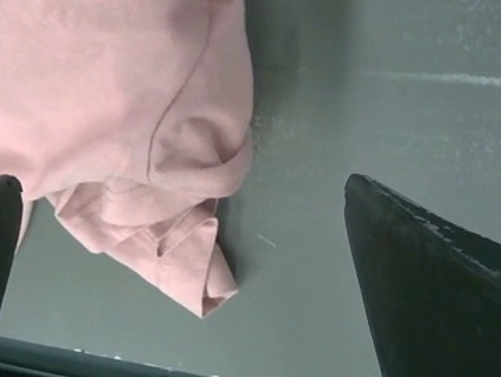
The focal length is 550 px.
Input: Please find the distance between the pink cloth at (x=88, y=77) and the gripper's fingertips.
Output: roughly 67 millimeters
